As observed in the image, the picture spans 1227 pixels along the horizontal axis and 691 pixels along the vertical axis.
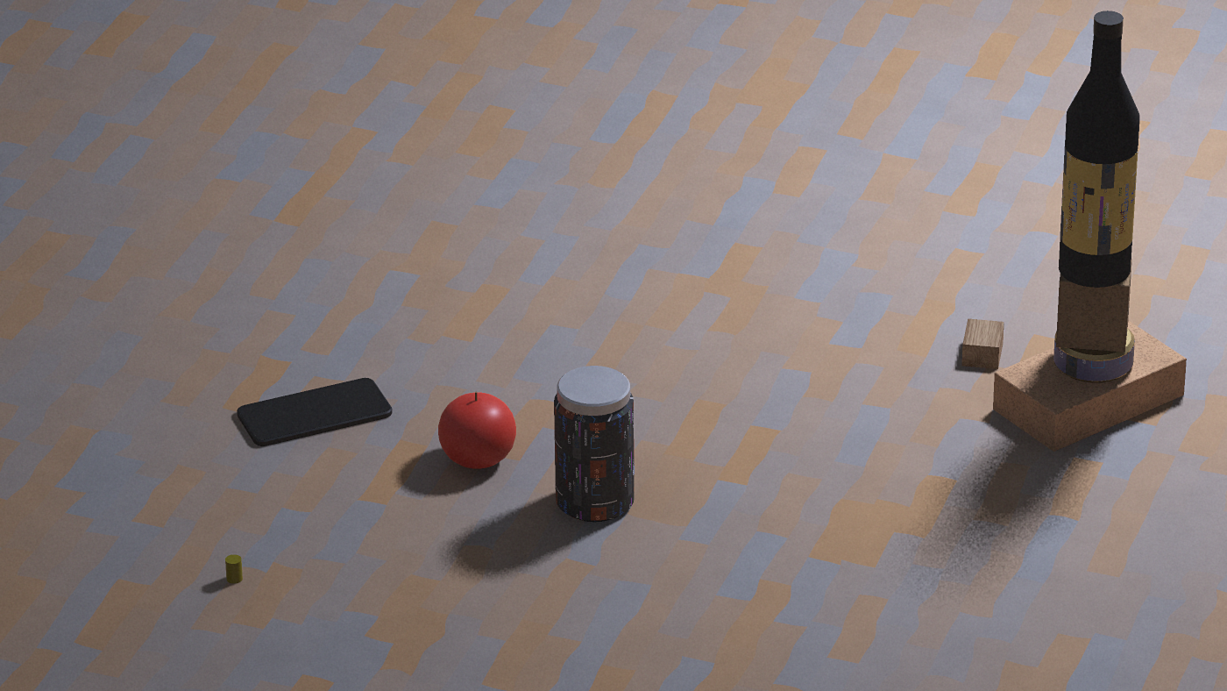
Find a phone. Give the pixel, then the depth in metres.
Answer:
(314,411), 5.000 metres

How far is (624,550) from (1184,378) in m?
0.664

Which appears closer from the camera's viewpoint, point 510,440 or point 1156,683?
point 1156,683

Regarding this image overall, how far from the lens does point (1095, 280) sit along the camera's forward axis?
4895 millimetres

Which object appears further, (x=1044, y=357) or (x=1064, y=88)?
(x=1064, y=88)

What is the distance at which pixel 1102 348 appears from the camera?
4.949 m

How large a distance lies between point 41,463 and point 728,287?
809mm

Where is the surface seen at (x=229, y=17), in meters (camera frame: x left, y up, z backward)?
(0.473, 0.404, -5.755)

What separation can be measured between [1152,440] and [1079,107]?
0.387 metres

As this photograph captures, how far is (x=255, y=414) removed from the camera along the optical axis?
4997 millimetres

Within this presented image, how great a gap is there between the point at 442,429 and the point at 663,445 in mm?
241

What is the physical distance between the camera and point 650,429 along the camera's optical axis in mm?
4982

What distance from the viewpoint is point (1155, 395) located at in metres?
4.999

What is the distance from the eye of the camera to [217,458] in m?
4.942

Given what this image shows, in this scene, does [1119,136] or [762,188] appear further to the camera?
[762,188]

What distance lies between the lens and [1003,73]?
562.2 centimetres

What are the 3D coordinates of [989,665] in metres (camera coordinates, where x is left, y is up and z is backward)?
(-0.373, -0.316, -4.625)

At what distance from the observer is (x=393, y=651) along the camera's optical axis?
4.651m

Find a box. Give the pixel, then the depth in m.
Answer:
(1084, 404), 4.934 m
